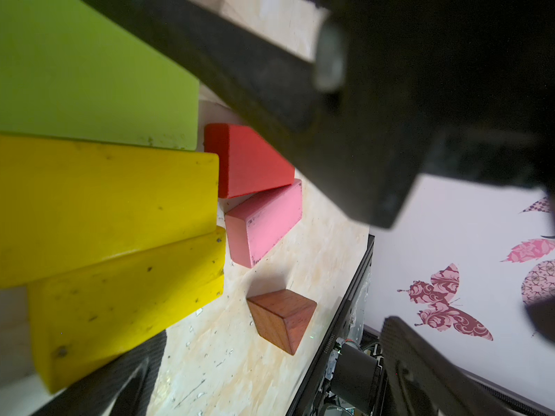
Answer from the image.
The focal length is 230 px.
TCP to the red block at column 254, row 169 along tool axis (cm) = 4.5
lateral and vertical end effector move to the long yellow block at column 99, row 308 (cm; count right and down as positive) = -4.5, -3.6
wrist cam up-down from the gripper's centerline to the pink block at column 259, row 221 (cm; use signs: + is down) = -2.2
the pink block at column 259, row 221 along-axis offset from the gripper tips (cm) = 4.4
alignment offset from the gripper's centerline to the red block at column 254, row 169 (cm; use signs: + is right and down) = -0.7, -4.9
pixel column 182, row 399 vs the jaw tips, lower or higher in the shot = lower
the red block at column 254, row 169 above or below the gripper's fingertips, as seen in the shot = above
